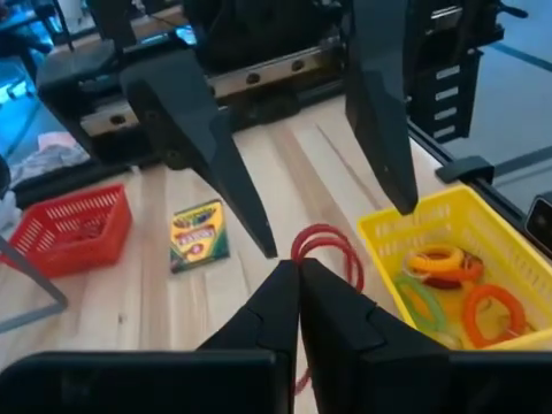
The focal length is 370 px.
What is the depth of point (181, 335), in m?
0.378
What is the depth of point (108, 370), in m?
0.034
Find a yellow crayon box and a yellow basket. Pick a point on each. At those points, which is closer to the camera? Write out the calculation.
Yellow crayon box: at (199, 240), depth ≈ 46.4 cm
Yellow basket: at (452, 219), depth ≈ 36.1 cm
Depths: 36.1 < 46.4
Closer to the camera: yellow basket
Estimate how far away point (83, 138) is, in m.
0.159
